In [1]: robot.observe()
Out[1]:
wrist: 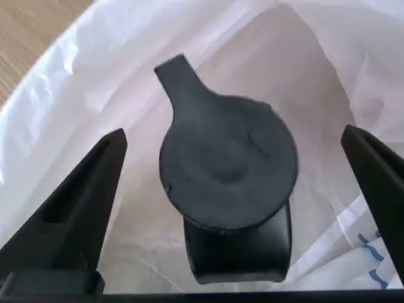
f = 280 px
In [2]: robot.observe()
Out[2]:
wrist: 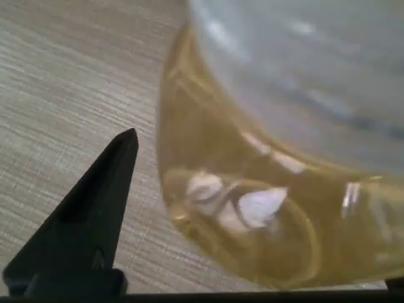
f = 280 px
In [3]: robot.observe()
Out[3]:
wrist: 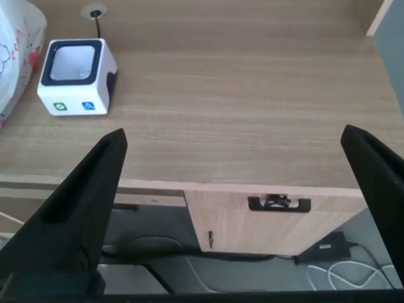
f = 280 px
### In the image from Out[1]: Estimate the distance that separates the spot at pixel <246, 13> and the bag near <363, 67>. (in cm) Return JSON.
{"value_cm": 8.2}

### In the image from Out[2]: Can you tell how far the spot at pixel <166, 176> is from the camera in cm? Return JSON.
{"value_cm": 17.8}

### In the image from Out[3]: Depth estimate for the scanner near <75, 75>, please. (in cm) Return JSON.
{"value_cm": 42.0}

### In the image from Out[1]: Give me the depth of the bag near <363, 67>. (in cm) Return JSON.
{"value_cm": 16.2}

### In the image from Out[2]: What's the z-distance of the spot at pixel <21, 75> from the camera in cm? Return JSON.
{"value_cm": 21.6}

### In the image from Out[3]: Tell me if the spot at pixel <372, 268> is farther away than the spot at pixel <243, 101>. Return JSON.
{"value": true}

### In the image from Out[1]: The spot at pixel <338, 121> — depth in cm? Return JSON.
{"value_cm": 18.3}

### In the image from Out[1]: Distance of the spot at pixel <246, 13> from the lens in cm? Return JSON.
{"value_cm": 13.6}

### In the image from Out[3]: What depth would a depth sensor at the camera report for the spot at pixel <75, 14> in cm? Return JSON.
{"value_cm": 57.3}

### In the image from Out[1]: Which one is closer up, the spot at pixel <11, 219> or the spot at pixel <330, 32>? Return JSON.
{"value": "spot at pixel <11, 219>"}

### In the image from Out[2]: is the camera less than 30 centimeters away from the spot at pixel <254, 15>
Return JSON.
{"value": true}

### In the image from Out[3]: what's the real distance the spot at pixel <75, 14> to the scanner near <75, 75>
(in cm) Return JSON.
{"value_cm": 23.8}

